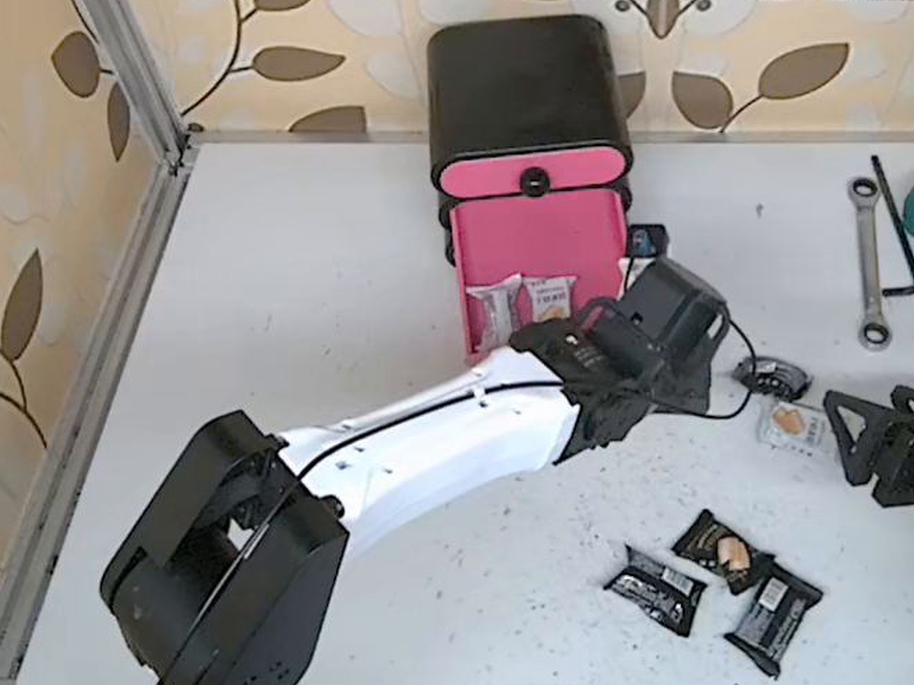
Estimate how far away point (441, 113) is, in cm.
102.7
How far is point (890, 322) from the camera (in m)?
1.06
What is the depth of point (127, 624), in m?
0.49
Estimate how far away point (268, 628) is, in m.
0.45
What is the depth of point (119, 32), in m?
1.13
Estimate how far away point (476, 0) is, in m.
1.11
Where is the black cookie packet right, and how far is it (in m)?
(766, 625), 0.856 m
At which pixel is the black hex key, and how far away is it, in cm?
(875, 161), 120.0 cm
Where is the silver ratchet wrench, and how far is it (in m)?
(874, 335), 1.047 m
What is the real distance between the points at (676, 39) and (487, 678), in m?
0.69
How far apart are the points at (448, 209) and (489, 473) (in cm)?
48.2
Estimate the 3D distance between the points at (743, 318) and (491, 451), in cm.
54.8
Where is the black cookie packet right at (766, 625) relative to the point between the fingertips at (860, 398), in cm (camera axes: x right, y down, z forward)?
-7.8, 18.9, -0.1
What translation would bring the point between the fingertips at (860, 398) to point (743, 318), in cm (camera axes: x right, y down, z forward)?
-6.7, -5.0, 21.7
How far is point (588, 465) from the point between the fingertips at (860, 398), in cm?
26.6
